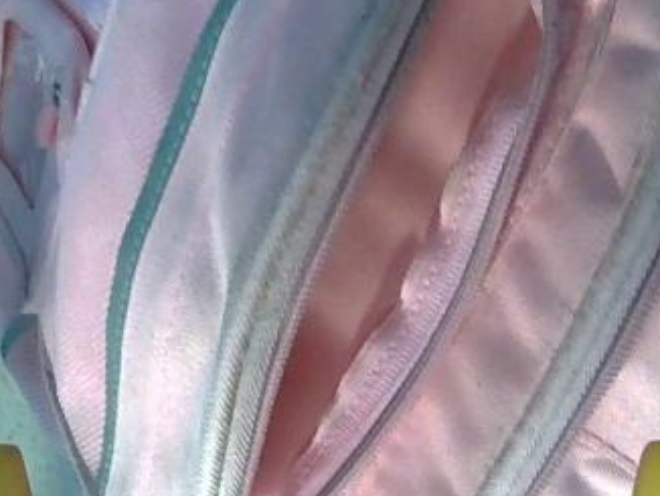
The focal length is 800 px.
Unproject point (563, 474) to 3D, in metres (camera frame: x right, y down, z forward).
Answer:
(0.050, 0.048, 0.173)

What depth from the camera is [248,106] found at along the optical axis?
6.64 inches

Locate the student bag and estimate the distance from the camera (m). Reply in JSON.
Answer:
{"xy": [276, 104], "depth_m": 0.163}

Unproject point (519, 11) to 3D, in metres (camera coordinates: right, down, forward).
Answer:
(0.040, -0.050, 0.164)

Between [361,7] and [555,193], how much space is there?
0.055 meters

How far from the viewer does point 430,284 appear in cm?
17.5

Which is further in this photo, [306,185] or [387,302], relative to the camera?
[387,302]

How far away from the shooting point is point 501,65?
168 millimetres

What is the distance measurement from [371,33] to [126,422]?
120 millimetres

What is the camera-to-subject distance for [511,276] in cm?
17.0

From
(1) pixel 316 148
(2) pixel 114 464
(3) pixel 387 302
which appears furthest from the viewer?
(2) pixel 114 464

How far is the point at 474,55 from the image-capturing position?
0.166 meters

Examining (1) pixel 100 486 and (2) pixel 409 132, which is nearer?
(2) pixel 409 132

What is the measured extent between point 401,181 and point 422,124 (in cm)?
1.3

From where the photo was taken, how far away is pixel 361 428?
0.613ft

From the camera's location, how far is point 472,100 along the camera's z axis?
170 millimetres

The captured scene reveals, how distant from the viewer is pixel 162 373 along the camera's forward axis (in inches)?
7.51
